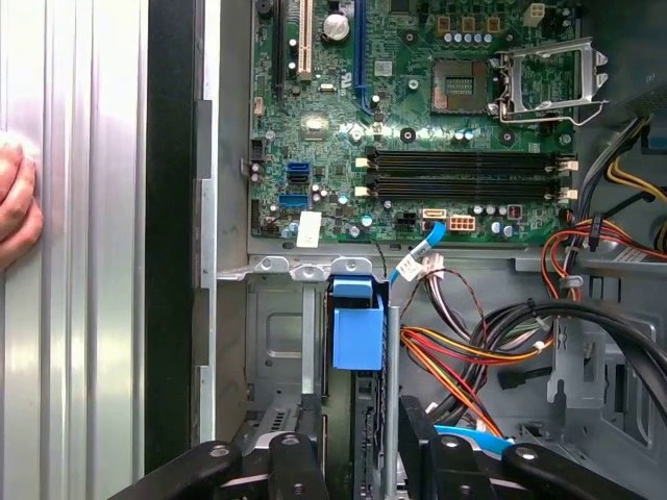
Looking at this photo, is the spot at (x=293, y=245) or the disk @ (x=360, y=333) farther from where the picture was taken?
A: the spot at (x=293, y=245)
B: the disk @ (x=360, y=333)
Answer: A
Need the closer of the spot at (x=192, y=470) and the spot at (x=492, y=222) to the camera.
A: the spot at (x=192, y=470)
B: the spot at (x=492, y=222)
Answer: A
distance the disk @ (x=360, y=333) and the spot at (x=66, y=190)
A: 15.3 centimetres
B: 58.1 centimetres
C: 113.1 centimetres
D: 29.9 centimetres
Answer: D
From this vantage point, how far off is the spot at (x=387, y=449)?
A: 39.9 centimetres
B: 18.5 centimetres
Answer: B
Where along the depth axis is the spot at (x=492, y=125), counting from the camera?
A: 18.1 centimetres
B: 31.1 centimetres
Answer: B
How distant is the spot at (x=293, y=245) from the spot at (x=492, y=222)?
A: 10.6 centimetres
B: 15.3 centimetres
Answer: B
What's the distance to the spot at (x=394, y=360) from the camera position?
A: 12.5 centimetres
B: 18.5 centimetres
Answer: B
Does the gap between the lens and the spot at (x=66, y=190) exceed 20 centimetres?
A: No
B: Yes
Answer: B
